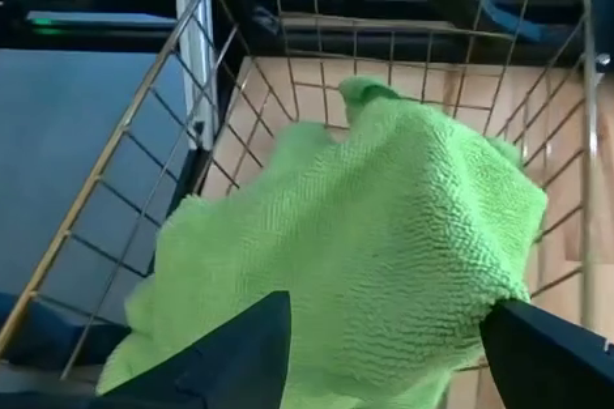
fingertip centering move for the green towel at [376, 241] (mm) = left 3, up 7
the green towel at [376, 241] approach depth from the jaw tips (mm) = 30
